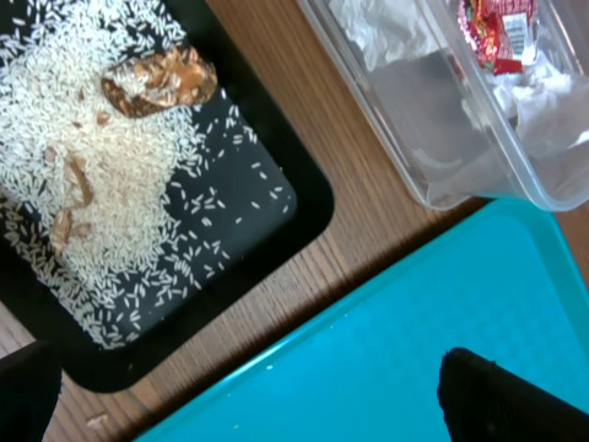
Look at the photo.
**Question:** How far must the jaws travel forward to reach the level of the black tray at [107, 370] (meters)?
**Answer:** Approximately 0.106 m.

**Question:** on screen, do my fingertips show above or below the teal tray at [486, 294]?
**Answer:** Below.

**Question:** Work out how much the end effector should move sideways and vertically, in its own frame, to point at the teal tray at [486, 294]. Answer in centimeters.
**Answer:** Right: 18.9 cm; down: 11.9 cm.

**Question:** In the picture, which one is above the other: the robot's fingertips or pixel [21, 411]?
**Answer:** The robot's fingertips.

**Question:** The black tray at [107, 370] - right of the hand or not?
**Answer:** Nope.

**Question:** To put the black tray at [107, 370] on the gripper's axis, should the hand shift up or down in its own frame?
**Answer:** Down.

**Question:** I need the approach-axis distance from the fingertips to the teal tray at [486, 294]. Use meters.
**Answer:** Approximately 0.190 m.

